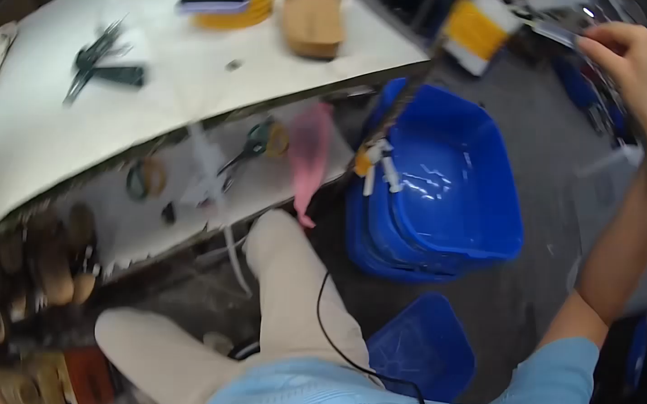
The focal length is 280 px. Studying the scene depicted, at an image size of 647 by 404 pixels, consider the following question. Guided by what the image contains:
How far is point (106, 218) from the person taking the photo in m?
0.521

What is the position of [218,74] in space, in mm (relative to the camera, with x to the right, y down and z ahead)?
(-103, -131, 248)

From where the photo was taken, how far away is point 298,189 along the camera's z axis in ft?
2.057

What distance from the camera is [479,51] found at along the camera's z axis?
0.276m

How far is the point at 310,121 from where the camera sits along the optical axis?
0.708m

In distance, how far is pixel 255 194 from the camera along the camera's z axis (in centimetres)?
63.6

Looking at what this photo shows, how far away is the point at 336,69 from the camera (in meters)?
0.289

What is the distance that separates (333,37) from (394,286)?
104.6 cm

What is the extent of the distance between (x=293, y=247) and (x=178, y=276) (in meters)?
0.587

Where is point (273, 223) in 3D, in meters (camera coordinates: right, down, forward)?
(-0.106, 0.045, 0.585)

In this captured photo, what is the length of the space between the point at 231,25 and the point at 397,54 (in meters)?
0.207

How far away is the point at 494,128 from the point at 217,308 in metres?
1.234

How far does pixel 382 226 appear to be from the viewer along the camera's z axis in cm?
74.8

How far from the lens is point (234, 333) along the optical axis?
0.931 meters

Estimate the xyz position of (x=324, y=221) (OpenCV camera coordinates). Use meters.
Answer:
(0.002, 0.069, 0.977)

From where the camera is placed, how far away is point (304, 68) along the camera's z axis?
279 millimetres

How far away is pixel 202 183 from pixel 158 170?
125mm
